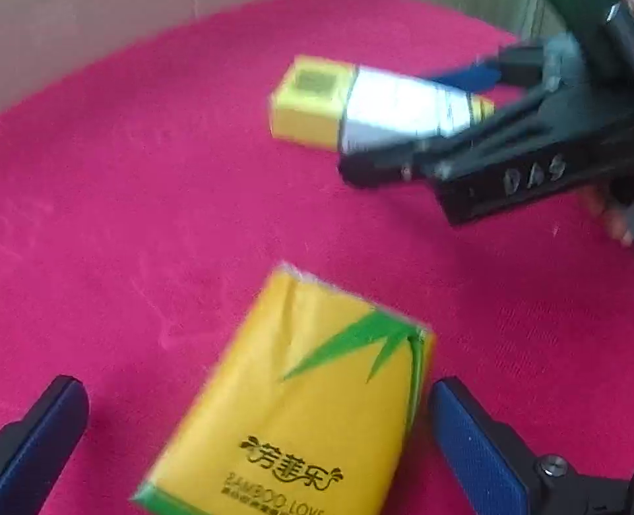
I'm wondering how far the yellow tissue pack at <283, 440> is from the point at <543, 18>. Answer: A string stretched from the point at <543, 18> to the yellow tissue pack at <283, 440> would measure 1891 mm.
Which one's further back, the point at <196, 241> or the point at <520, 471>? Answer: Between the point at <520, 471> and the point at <196, 241>, the one that lies farther from the camera is the point at <196, 241>.
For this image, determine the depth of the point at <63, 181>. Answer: The distance between the camera and the point at <63, 181> comes out to 171 mm.
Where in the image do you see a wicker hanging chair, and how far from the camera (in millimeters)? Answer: The camera can't see the wicker hanging chair from here.
